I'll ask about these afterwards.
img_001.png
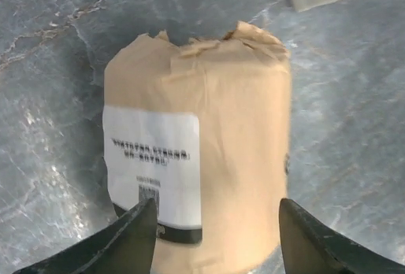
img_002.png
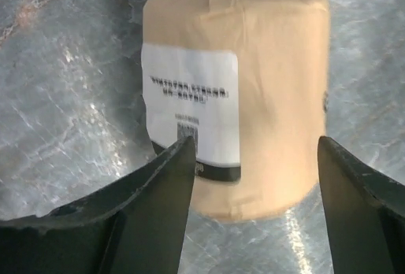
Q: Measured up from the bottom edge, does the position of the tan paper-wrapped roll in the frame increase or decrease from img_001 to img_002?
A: Increase.
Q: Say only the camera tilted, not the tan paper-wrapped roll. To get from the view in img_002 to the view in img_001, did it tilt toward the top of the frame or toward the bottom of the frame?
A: Toward the top of the frame.
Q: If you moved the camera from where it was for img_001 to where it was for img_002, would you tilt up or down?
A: Down.
